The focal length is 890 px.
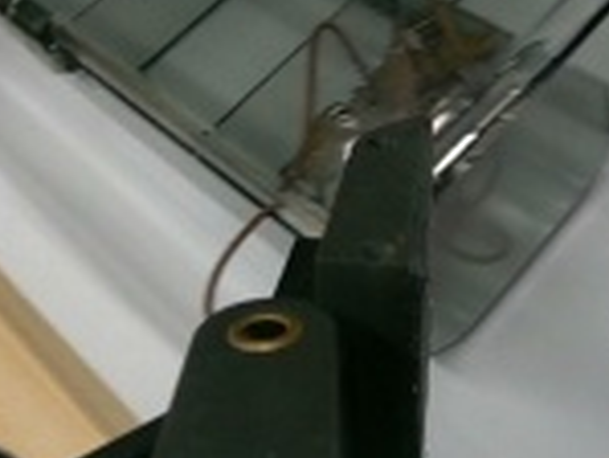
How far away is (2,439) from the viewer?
0.223m

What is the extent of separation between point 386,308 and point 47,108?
0.640ft

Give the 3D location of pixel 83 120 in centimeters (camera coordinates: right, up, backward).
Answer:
(-5.6, 2.9, -24.2)

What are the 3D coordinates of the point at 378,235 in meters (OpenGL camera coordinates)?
(0.007, 0.000, -0.077)

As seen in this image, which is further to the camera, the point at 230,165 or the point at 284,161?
the point at 284,161

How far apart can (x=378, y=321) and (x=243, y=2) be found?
18.3cm

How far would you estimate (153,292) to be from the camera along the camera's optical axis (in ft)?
0.673

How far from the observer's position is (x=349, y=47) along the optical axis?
19.9 centimetres

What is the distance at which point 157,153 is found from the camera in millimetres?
227

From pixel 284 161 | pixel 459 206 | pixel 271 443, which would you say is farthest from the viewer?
pixel 284 161

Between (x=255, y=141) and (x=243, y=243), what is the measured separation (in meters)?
0.024

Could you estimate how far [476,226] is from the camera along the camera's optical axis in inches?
5.91

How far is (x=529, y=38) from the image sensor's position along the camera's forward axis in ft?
0.473

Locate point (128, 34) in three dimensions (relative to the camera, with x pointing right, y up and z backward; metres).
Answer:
(-0.044, 0.050, -0.232)

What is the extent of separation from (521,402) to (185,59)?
129 millimetres

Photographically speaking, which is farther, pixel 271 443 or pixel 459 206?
pixel 459 206

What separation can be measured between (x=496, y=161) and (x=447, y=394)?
0.049 meters

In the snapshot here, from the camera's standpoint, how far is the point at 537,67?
0.141 meters

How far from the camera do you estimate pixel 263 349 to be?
2.75 inches

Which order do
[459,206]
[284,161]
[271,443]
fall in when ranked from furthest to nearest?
[284,161], [459,206], [271,443]

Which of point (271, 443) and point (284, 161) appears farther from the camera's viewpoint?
point (284, 161)

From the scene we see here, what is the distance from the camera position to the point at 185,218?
0.213 meters
